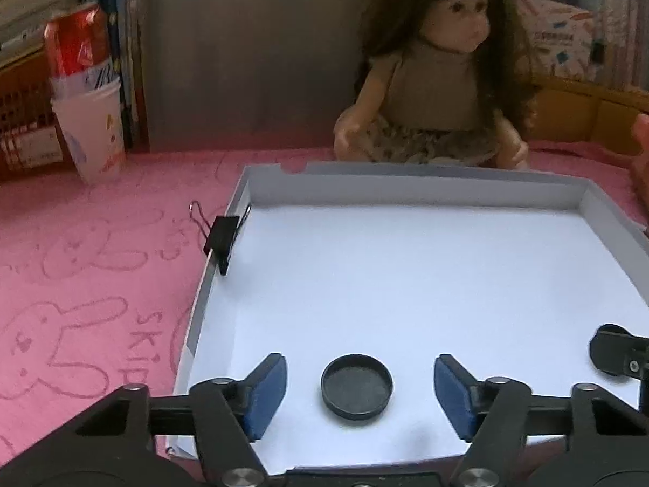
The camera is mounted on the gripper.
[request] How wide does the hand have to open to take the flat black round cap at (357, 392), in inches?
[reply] 1.4 in
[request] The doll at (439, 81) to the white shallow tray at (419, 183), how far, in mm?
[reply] 110 mm
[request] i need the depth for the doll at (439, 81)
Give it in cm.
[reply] 33.9 cm
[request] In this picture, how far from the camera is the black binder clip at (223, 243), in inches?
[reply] 8.6 in
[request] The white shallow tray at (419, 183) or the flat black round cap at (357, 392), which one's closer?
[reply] the flat black round cap
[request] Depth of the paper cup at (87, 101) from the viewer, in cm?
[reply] 28.5 cm
